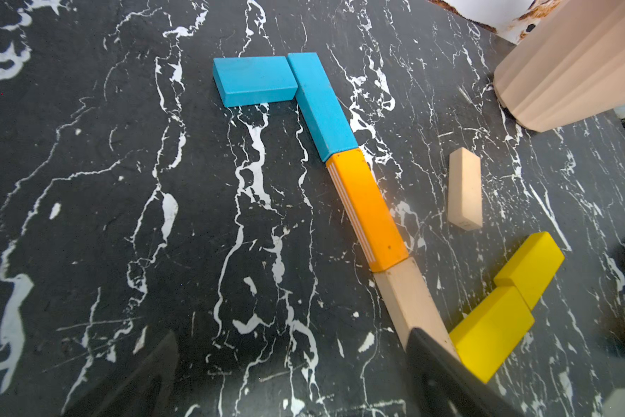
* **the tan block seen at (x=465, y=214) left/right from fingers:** 15.2cm to the right.
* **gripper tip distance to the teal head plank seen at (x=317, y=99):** 16.4cm.
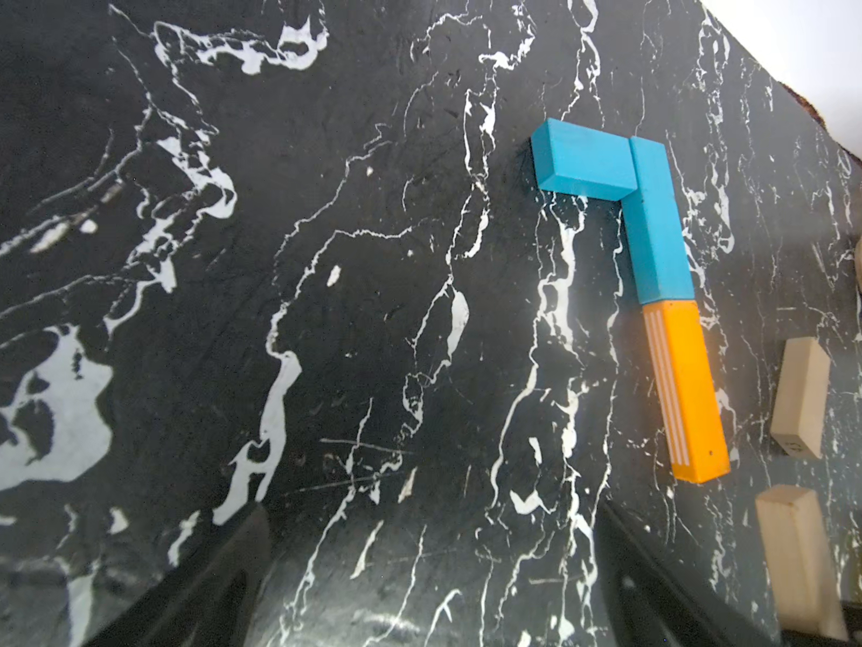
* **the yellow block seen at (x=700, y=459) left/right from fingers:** 13.4cm to the right.
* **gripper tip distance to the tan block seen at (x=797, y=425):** 26.0cm.
